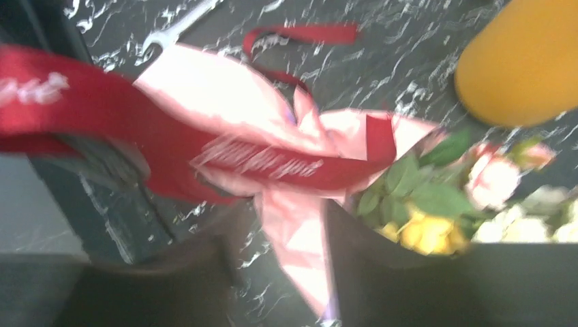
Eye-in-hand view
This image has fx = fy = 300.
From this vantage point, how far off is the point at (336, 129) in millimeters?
Approximately 340 millimetres.
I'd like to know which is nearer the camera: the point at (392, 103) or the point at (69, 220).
The point at (392, 103).
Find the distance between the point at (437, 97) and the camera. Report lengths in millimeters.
Approximately 363 millimetres.
